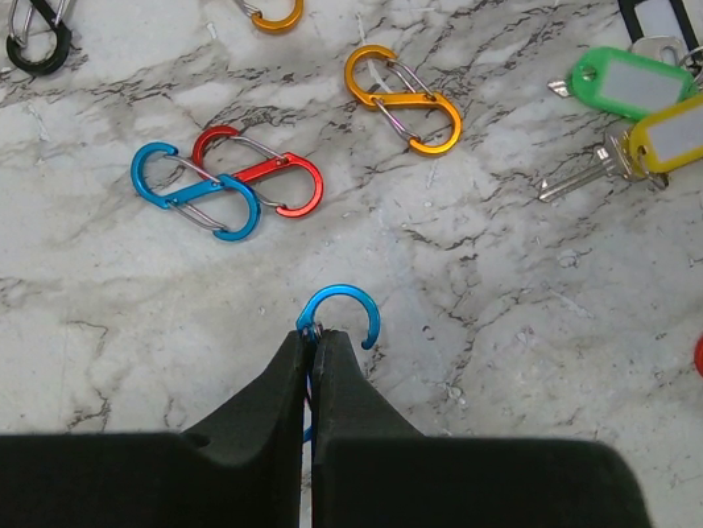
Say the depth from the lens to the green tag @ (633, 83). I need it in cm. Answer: ~19.9 cm
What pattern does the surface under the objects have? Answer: It has a pale marble pattern with dark grey veins.
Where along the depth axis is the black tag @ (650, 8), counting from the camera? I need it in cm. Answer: ~20.5 cm
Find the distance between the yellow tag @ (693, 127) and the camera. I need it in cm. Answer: ~19.7 cm
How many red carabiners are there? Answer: There is one red carabiner.
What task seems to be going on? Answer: Picking up or sorting carabiners
